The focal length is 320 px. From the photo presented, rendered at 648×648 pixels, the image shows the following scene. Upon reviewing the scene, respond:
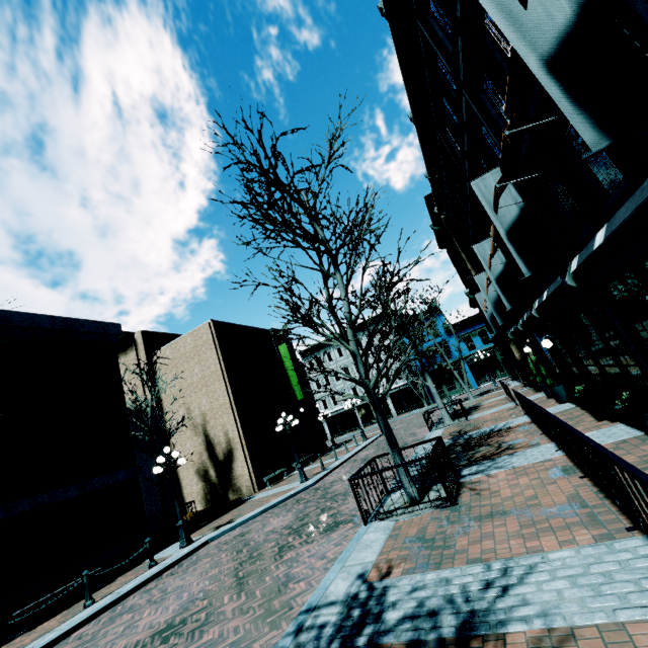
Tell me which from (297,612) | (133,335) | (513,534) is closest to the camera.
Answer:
(513,534)

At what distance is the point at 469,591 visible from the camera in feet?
12.6

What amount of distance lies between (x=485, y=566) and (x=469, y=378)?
124 ft

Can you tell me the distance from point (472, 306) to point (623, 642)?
31.7m

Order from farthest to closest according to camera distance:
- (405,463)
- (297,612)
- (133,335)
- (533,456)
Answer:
(133,335)
(533,456)
(405,463)
(297,612)

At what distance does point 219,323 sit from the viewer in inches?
937

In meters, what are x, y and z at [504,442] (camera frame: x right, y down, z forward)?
(5.52, 3.63, 9.90)

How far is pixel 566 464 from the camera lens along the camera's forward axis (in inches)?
258

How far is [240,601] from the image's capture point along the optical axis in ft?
20.3

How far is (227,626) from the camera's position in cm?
547

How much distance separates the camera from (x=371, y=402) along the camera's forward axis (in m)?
7.78

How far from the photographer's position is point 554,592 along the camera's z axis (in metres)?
3.34

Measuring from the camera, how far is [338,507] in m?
10.1

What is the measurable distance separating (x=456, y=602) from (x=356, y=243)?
6.53 m

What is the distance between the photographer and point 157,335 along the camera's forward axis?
2642 cm

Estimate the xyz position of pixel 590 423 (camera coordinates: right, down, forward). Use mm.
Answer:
(7083, 2648, 8602)

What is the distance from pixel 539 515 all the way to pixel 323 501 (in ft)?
27.0

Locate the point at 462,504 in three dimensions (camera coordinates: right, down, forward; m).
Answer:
(2.77, 3.62, 6.50)

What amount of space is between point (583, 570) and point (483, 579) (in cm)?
108

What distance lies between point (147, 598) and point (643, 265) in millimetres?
13098

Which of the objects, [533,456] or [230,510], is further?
[230,510]

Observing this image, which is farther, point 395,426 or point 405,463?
point 395,426

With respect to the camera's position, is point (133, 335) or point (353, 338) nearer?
point (353, 338)
